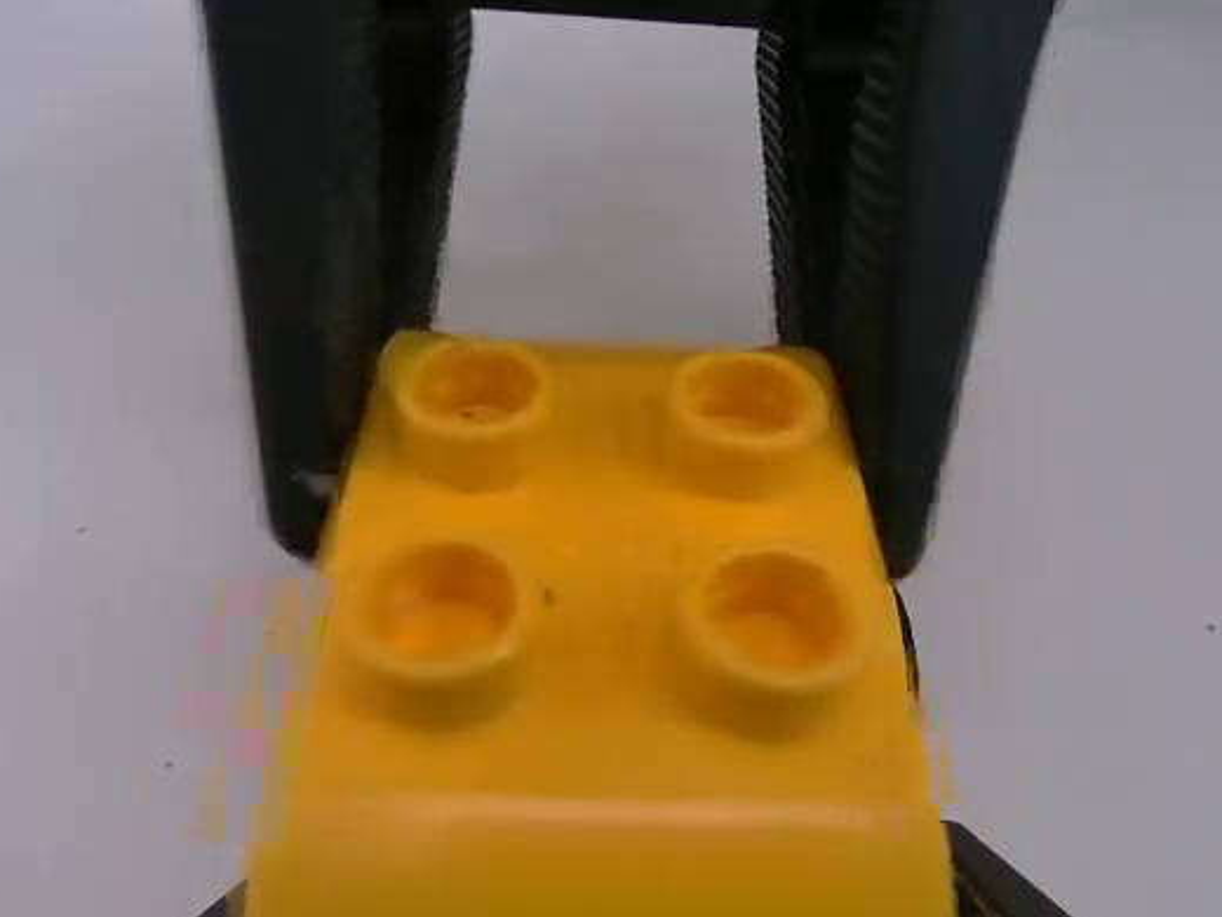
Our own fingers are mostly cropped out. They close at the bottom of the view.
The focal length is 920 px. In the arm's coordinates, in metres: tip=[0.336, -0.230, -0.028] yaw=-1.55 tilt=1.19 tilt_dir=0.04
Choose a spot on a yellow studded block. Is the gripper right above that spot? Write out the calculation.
Yellow studded block: at (602, 755)
Where the gripper would land: (626, 882)
Gap right in the image ≈ 0.002 m
Gap up in the image ≈ -0.016 m, ignoring height (the point only appears above the landing spot because of the viewpoint)
Image right, in the arm's axes = (cos(yaw), sin(yaw)) = (cos(-1.55), sin(-1.55)) = (0.021, -1.000)
Image up, in the arm's axes = (-sin(yaw), cos(yaw)) = (1.000, 0.021)
Move = gap right × image right + gap up × image up = 0.002 × (0.021, -1.000) + (-0.016) × (1.000, 0.021) = (-0.016, -0.002) m
New position = tip + move = (0.336, -0.230) + (-0.016, -0.002) = (0.320, -0.232) m
Length of the move = √((-0.016)² + (-0.002)²) = 0.016 m
Lined up (within 0.02 m)? 0.016 < 0.02, so yes
